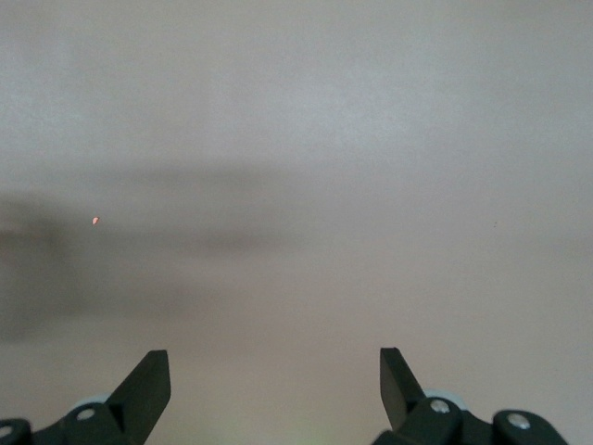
Can you tell me which is farther away, pixel (83, 42) or pixel (213, 400)?
[1] pixel (83, 42) [2] pixel (213, 400)
Answer:
[2]
Can you tell me which is farther away, pixel (134, 105) or pixel (317, 359)?
[1] pixel (317, 359) [2] pixel (134, 105)
Answer:
[1]
From the camera's point of view, is pixel (53, 98) more than 0.8 m away?
[1] No [2] Yes
Answer:
[1]
Please verify whether the lens is less than 0.4 m from pixel (7, 186).
[1] Yes [2] No
Answer:
[2]
